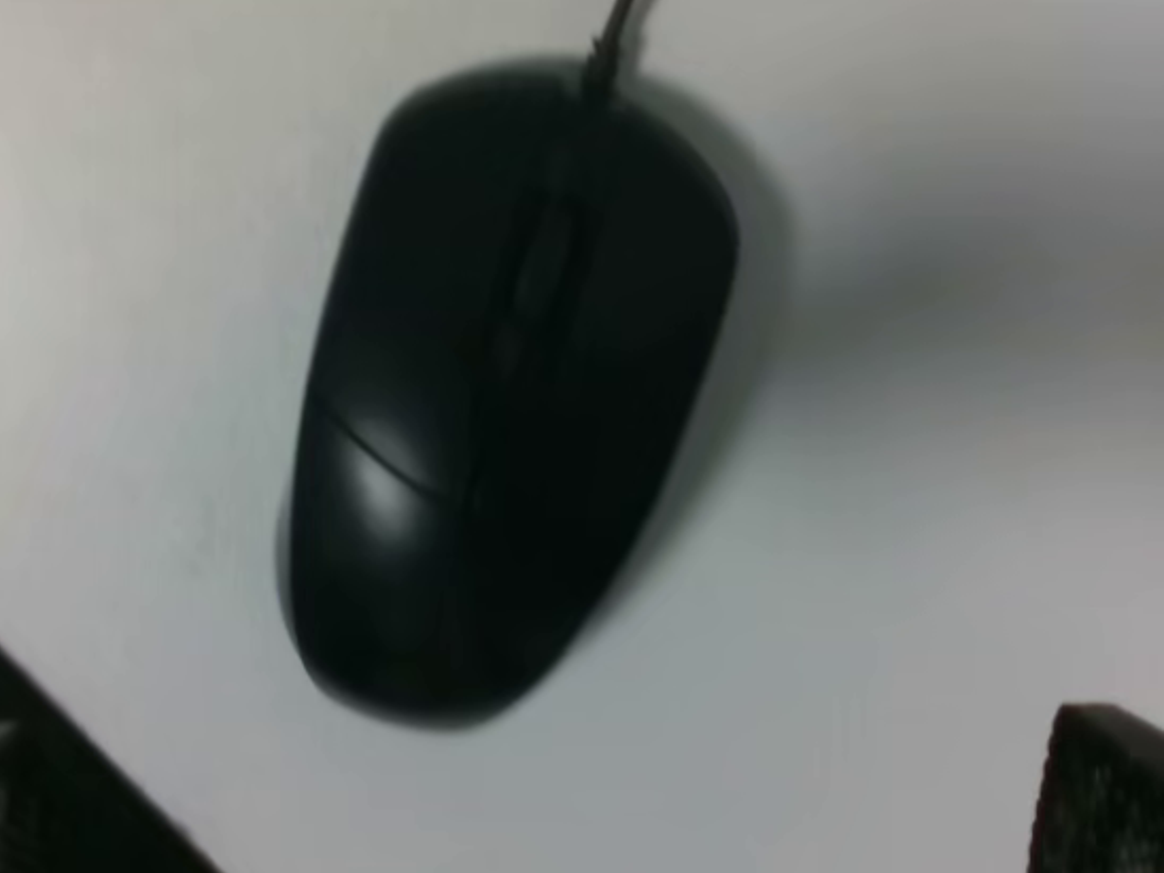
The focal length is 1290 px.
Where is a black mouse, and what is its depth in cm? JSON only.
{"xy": [534, 277], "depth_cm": 18.1}
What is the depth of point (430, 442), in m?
0.185
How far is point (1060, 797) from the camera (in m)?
0.116
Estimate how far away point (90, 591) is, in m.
0.238
